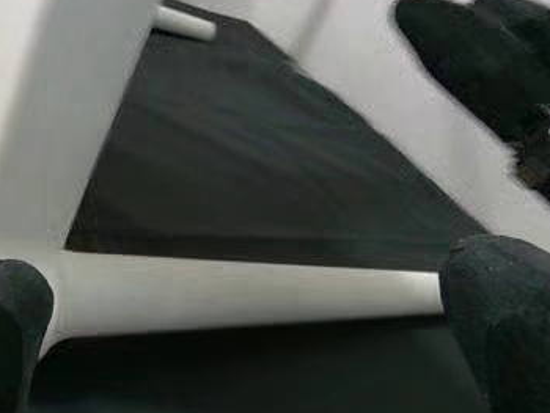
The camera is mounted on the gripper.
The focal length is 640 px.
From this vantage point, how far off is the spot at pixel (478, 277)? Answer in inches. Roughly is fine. 4 inches
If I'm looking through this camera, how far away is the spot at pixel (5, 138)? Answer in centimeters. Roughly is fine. 19 centimeters
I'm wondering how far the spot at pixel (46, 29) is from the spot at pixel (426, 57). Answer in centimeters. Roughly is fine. 17 centimeters
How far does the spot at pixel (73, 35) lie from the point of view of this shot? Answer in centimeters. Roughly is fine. 18 centimeters
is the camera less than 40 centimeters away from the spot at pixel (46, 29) yes
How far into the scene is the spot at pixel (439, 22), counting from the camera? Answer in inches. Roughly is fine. 11 inches
